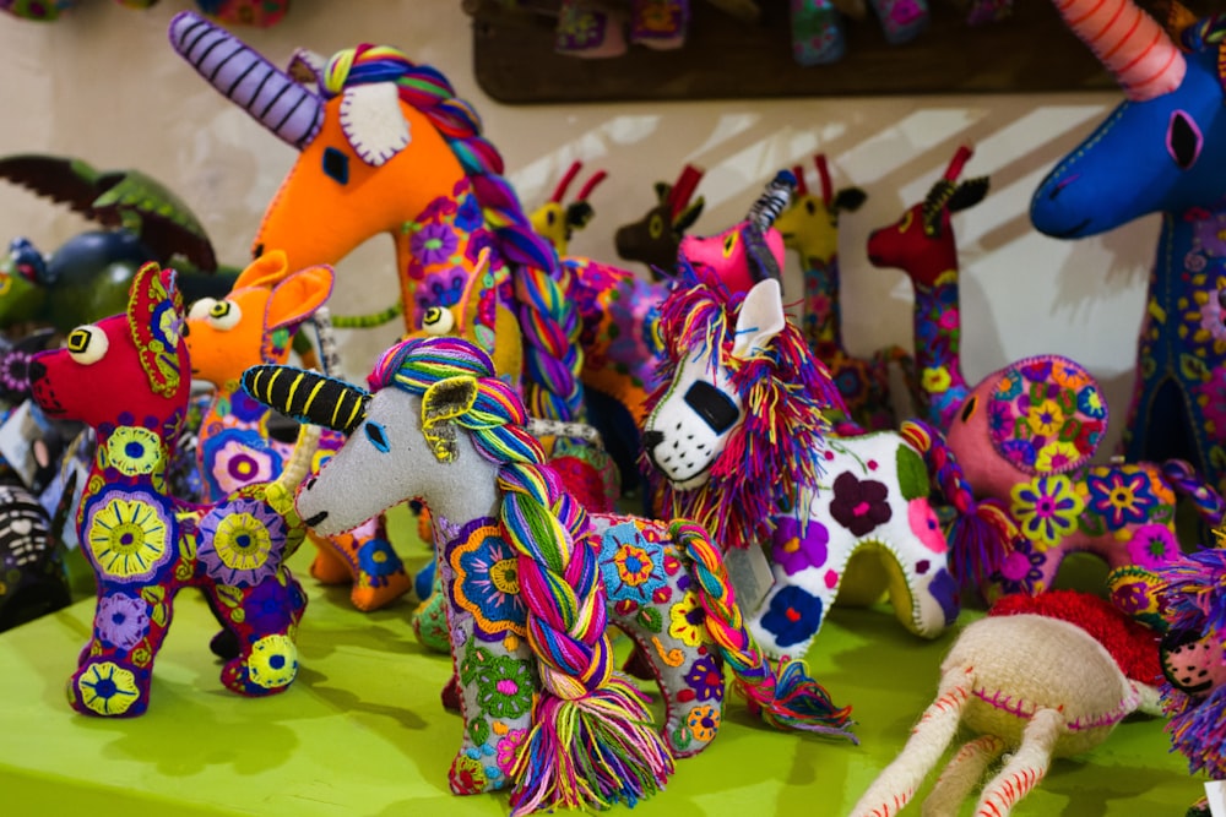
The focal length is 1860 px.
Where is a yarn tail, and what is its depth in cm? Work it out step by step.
Position in the image: (748, 658)
Edge pixels: (670, 528), (853, 741)
Apparent span = √((853 − 670)² + (741 − 528)²) = 281 px
Physical span ≈ 13.1 cm
Depth = focal length × physical span / apparent span = 1860 × 13.1 / 281 = 86.7 cm
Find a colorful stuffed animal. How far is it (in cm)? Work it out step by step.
Position in the image: (162, 528)
Edge pixels: (136, 274), (232, 690)
Apparent span = √((232 − 136)² + (690 − 274)²) = 427 px
Physical span ≈ 20.5 cm
Depth = focal length × physical span / apparent span = 1860 × 20.5 / 427 = 89.3 cm
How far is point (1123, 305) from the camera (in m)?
1.189
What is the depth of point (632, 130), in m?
1.304
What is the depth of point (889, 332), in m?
1.249
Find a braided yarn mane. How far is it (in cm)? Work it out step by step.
Position in the image: (500, 217)
Edge pixels: (386, 48), (581, 412)
Apparent span = √((581 − 386)² + (412 − 48)²) = 413 px
Physical span ≈ 24.2 cm
Depth = focal length × physical span / apparent span = 1860 × 24.2 / 413 = 109.0 cm
